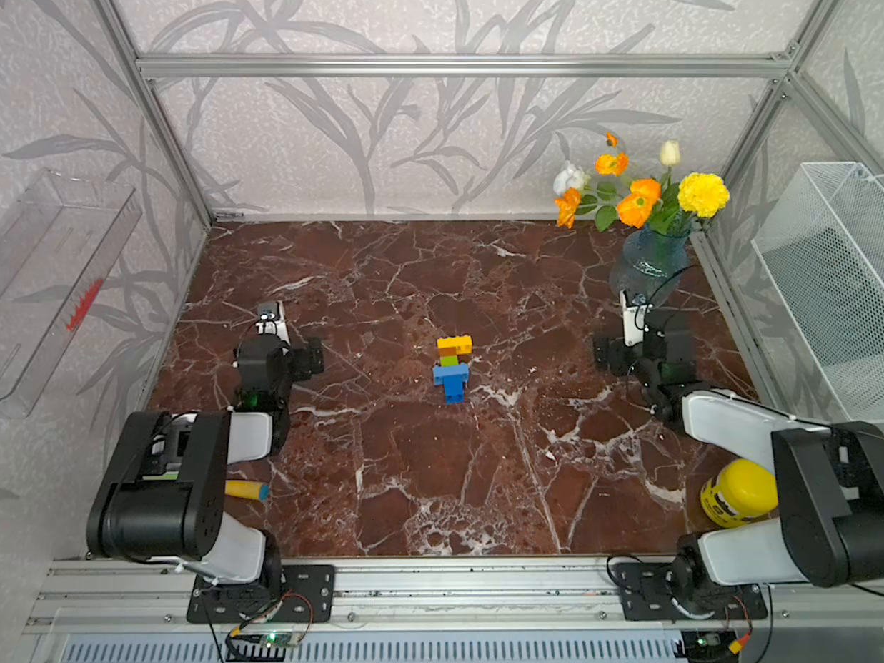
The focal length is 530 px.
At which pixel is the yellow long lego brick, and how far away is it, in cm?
(461, 345), 99.4 cm
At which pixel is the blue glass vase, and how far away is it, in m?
(648, 265), 0.994 m
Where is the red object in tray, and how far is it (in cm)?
(91, 294), 70.1 cm
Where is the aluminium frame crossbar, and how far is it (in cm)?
(646, 65), 98.0 cm
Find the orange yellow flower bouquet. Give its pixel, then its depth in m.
(667, 205), 0.889 m
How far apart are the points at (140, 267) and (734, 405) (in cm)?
100.9
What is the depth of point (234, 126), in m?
1.081
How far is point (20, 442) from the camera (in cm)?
72.9
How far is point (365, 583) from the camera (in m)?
0.770
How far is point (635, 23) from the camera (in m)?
0.930
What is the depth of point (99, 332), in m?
0.899
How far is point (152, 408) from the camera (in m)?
0.945
